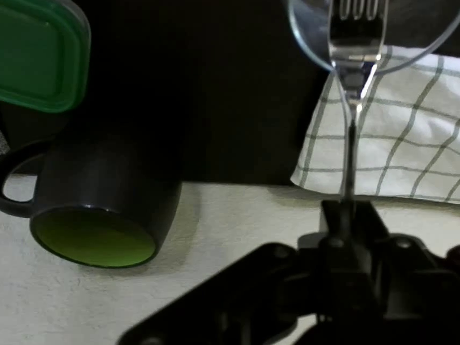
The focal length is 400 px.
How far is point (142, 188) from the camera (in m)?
0.283
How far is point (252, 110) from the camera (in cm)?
33.6
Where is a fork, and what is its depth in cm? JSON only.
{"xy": [358, 11], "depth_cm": 15.5}
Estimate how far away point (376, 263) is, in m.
0.134
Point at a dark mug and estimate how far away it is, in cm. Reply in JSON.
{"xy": [102, 205], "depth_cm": 25.7}
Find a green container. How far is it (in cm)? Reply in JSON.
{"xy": [8, 35], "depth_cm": 23.9}
